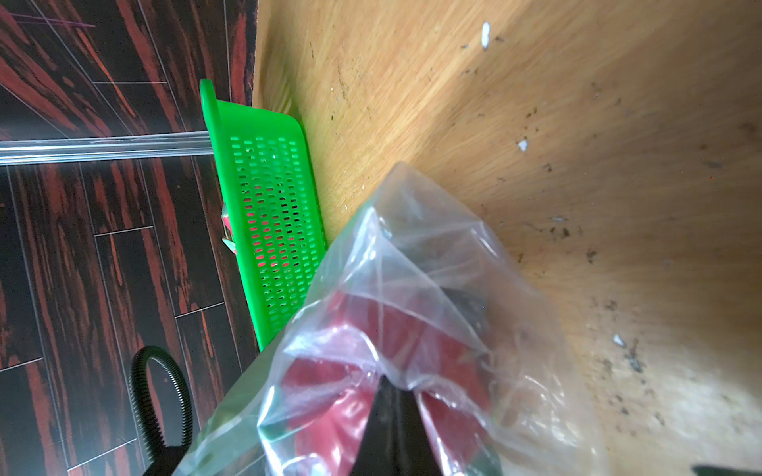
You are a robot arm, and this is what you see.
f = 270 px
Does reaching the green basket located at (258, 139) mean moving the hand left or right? left
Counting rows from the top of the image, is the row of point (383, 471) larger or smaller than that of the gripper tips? larger
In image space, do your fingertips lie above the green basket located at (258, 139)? no
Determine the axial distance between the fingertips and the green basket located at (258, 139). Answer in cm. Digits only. 23.4
